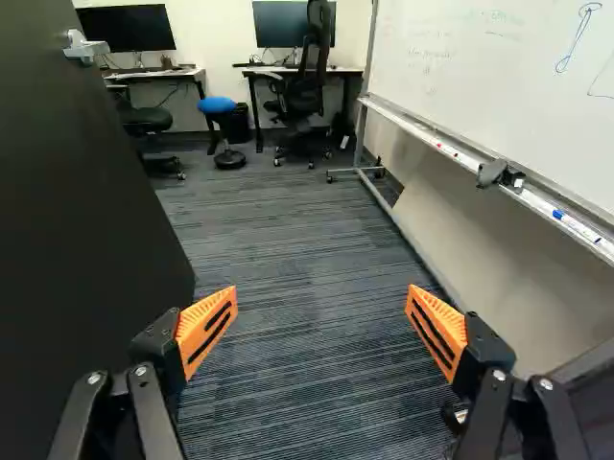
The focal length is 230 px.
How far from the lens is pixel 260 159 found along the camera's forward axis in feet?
8.21

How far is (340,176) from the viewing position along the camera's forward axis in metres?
2.20

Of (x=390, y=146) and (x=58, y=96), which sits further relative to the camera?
(x=390, y=146)

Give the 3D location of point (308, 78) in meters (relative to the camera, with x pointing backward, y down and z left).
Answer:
(-1.925, -1.381, 0.061)

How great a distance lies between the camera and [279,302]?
1146mm

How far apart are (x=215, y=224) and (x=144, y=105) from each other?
219.4 cm

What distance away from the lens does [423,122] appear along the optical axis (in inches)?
44.94

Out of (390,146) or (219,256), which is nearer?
(219,256)

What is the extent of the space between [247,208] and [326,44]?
1.46 metres

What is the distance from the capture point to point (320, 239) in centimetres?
151.4

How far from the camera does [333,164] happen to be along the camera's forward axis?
242.8 centimetres

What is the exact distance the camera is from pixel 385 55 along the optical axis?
1.38m

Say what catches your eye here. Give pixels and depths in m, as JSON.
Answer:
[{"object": "office chair", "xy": [304, 86], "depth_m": 1.967}, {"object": "blue stool", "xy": [218, 107], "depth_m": 1.920}, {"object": "wheeled whiteboard", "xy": [490, 96], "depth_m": 0.763}, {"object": "dark door", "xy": [82, 249], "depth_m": 0.440}]

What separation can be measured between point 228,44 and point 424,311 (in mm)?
3241

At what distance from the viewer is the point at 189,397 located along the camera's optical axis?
0.83 meters

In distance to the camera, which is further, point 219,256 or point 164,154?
point 164,154

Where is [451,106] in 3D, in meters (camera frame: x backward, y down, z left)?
(-0.935, -0.554, -0.562)

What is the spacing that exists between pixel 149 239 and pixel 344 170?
5.577ft
